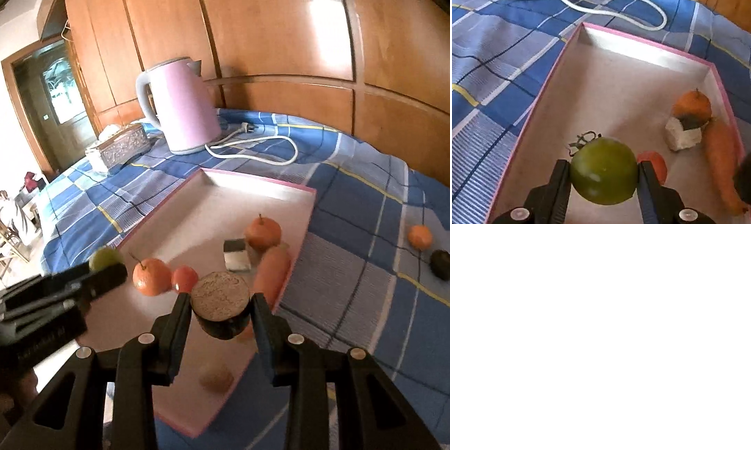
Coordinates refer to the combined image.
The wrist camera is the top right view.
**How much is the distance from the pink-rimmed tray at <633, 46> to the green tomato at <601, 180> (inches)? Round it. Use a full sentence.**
The Euclidean distance from the pink-rimmed tray at <633, 46> to the green tomato at <601, 180> measures 9 in.

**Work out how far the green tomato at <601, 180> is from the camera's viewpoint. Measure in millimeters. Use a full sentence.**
The estimated depth of the green tomato at <601, 180> from the camera is 104 mm.

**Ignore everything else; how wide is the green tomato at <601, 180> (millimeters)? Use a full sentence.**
The width across the green tomato at <601, 180> works out to 31 mm.

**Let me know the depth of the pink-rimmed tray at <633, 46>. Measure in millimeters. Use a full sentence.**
Relative to the camera, the pink-rimmed tray at <633, 46> sits at a depth of 309 mm.

